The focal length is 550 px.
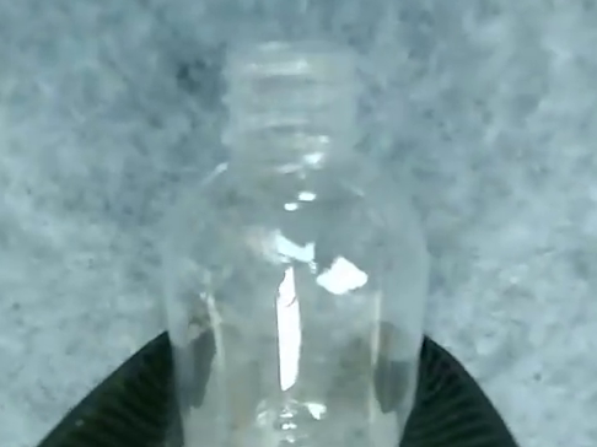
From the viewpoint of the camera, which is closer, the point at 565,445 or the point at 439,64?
the point at 439,64

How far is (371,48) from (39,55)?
0.191ft

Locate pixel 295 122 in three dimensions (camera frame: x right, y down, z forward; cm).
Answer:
(-0.1, -1.8, 9.6)

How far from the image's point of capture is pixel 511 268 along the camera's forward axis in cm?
10.8

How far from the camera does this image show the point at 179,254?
109mm

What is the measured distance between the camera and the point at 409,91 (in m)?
0.095

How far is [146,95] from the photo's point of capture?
0.100m

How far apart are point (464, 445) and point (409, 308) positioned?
2.8 centimetres

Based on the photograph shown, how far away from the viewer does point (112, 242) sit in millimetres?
114

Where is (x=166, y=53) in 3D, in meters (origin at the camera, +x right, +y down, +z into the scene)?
(-0.023, -0.029, 0.096)

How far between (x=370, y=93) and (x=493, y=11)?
0.022 metres

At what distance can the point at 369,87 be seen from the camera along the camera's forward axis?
0.096 meters

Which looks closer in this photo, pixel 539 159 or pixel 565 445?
pixel 539 159

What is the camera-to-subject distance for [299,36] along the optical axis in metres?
0.093

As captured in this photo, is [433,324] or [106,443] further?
[433,324]

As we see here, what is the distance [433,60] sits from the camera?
0.305ft

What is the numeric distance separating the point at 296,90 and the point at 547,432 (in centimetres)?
9.4

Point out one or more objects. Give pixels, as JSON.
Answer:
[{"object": "uncapped clear bottle", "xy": [288, 272]}]
